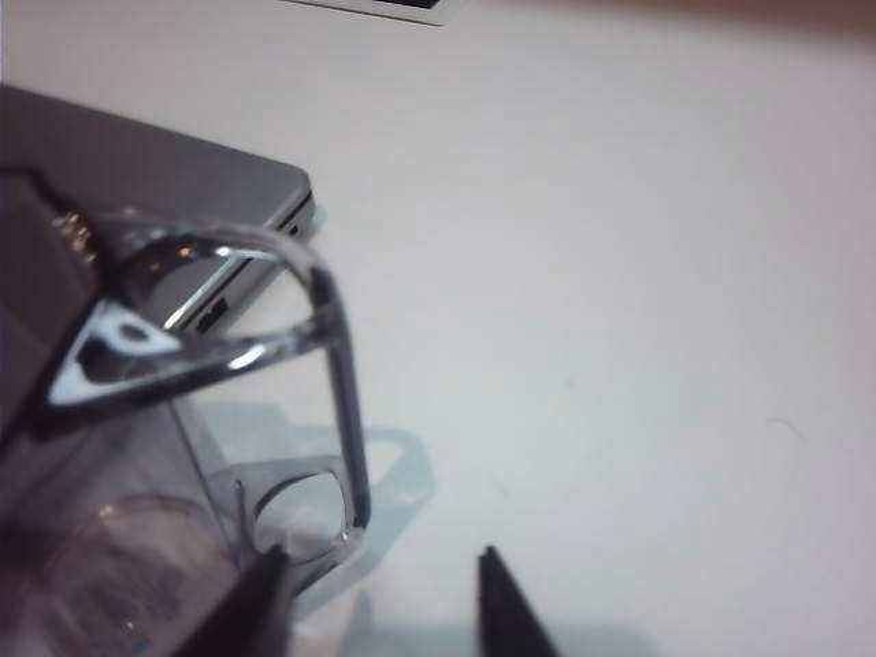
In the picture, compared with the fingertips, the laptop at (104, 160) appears higher.
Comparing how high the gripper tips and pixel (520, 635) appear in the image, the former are higher.
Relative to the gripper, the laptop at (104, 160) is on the left.
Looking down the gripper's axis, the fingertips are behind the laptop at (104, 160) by 0.170 meters.
